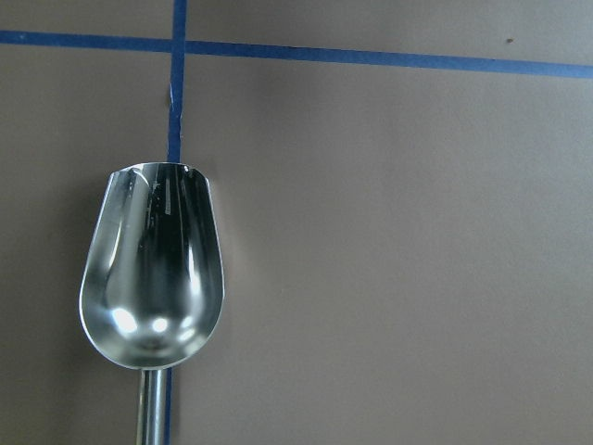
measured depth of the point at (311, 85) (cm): 33.9
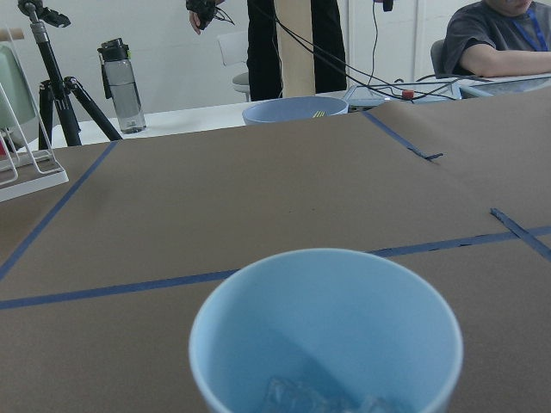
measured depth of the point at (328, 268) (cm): 15.0
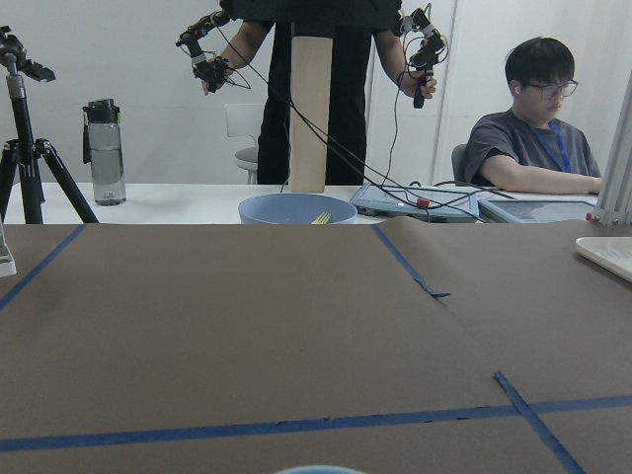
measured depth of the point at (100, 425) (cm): 27.8
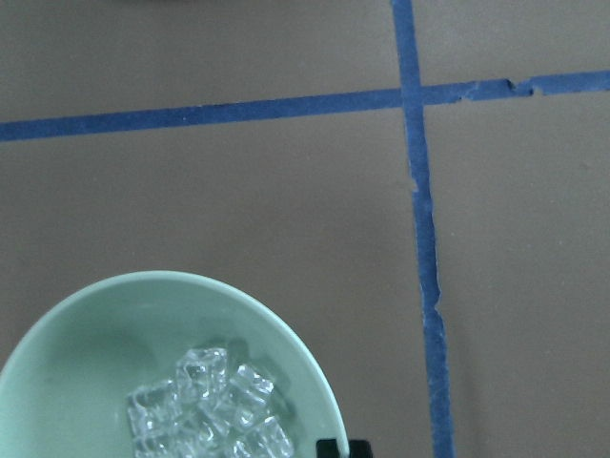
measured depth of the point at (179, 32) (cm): 22.7
